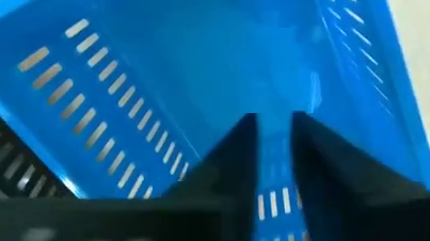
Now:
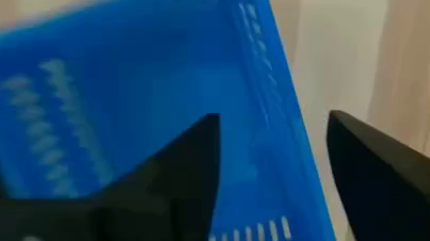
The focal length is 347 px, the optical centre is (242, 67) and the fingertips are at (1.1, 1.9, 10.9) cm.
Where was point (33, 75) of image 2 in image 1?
[51, 45]
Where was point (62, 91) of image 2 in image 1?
[92, 55]
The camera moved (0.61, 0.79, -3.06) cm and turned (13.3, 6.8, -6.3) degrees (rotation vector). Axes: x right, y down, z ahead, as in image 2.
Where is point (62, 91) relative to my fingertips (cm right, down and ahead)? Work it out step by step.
Match in image 1: (92, 55)
Lens distortion: small
Corrected for the turn = (92, 55) rotated by (-13.3, -6.8, 6.3) degrees = (35, 118)
Disparity in x = 35 − 62 = -27 px
Pixels from centre = 35 − 242 = -207 px
Depth = (focal length × move right − pixels from centre × move ahead) / disparity = (347 × 0.61 − (-207) × (-3.06)) / (-27) = (211.67 − 633.42) / (-27) = -421.75 / (-27) = 15.6 cm
Right of the camera = (x − centre x) × depth / focal length = (62 − 242) × 15.6 / 347 = -8.1 cm
Down from the camera = (y − centre y) × depth / focal length = (91 − 67) × 15.6 / 347 = 1.1 cm
From the fingertips = (right, down, depth) − fingertips = (-8.1, 1.1, 15.6) − (1.1, 1.9, 10.9) = (-9.2, -0.8, 4.7) cm
Between the fingers? no
